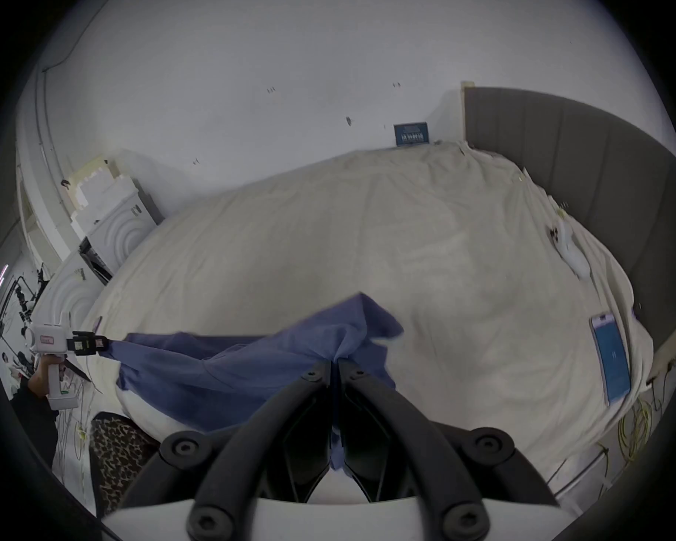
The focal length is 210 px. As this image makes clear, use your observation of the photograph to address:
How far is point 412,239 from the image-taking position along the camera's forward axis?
1.263ft

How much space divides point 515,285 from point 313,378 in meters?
0.341

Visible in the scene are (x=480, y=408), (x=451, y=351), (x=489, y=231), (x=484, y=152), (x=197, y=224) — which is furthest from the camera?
(x=197, y=224)

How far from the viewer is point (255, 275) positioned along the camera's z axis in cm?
42.9

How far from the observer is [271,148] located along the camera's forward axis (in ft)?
3.275

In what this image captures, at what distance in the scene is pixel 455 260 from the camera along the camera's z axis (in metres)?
0.323

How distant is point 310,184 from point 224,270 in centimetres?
44.0

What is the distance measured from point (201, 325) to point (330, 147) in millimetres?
1015

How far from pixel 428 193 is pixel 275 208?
1.518 feet

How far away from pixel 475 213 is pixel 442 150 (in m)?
0.533

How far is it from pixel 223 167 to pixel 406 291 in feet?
4.241

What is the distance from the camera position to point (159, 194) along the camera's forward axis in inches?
46.61

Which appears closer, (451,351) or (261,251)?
(451,351)

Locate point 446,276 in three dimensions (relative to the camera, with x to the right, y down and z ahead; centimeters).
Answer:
(17.5, 0.9, 31.1)

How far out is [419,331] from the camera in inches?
10.40

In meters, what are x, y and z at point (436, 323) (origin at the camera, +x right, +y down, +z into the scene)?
(0.135, 0.073, 0.264)

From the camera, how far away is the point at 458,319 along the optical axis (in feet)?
0.843

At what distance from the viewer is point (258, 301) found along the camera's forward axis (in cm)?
37.4

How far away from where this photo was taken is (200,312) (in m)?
0.390

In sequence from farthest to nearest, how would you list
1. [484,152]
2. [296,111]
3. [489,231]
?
[296,111], [484,152], [489,231]

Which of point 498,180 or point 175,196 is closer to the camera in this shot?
point 498,180

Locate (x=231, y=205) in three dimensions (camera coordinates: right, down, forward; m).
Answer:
(-0.470, -0.286, 0.822)

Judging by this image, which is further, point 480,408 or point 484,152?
point 484,152
